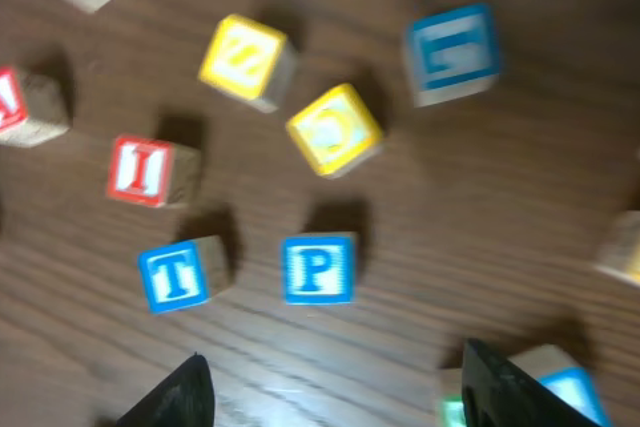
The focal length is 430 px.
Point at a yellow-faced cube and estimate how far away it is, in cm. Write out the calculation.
Position in the image: (335, 133)
Endpoints: (303, 154), (367, 112)
Apparent size = √((367 - 303)² + (154 - 112)²) = 77 px
Physical size ≈ 3.3 cm
Depth = focal length × physical size / apparent size = 430 × 3.3 / 77 = 18.4 cm
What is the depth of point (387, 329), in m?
0.219
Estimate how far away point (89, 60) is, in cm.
23.8
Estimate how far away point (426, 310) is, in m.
0.215
